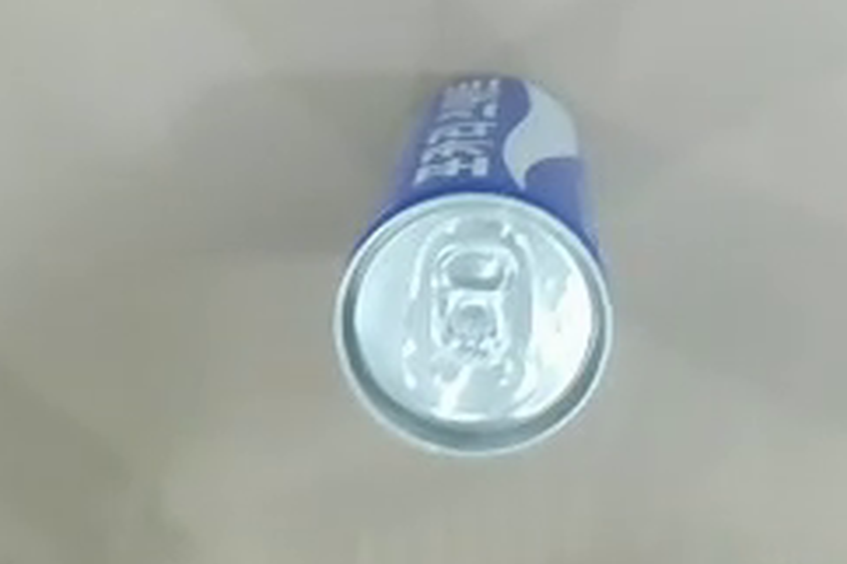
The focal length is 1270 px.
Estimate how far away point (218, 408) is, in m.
0.393
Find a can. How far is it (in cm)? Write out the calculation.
Location: (470, 310)
Edges: (380, 215), (612, 331)
Apparent size = sqrt((612 - 380)^2 + (331 - 215)^2) = 259 px
Physical size ≈ 4.9 cm
Distance = focal length * physical size / apparent size = 1270 * 4.9 / 259 = 24.0 cm
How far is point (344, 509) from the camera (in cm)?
39.7
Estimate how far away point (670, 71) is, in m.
0.338
